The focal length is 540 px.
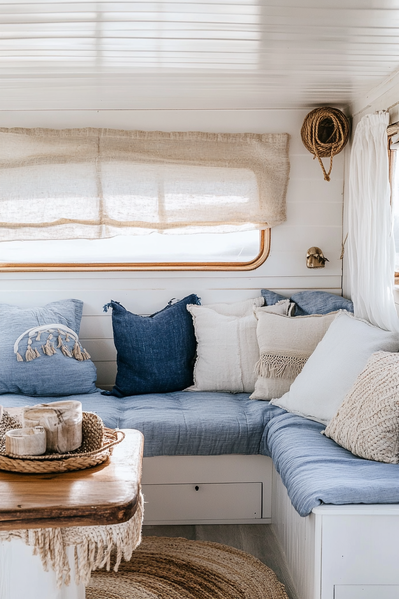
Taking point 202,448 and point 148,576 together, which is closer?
point 148,576

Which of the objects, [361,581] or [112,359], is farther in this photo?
[112,359]

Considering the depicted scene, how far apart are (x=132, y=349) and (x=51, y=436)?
5.35 ft

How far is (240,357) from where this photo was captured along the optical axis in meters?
3.17

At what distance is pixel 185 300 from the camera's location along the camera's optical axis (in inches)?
134

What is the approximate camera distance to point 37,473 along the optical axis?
150cm

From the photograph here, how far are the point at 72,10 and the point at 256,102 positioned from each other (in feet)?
5.35

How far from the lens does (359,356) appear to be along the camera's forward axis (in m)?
2.43

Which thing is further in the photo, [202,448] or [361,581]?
[202,448]

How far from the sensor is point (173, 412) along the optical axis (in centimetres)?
277

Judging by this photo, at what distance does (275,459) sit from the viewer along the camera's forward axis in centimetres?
234

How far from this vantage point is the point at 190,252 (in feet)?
11.7

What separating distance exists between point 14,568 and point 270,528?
154cm

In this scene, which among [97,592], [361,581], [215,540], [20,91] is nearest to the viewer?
[361,581]

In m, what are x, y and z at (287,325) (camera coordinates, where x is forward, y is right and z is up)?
(3.07, 0.50, -0.15)

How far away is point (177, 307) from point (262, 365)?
67cm

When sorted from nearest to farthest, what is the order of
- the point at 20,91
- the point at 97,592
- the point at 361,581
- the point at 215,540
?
1. the point at 361,581
2. the point at 97,592
3. the point at 215,540
4. the point at 20,91

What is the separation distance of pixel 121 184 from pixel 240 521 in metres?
2.10

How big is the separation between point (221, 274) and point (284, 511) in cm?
161

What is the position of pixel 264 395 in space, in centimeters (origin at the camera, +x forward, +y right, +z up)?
(297, 36, -53)

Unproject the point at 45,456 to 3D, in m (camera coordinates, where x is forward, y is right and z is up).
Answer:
(1.54, -0.44, -0.45)

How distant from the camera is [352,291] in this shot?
10.2ft

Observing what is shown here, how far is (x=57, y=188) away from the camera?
133 inches
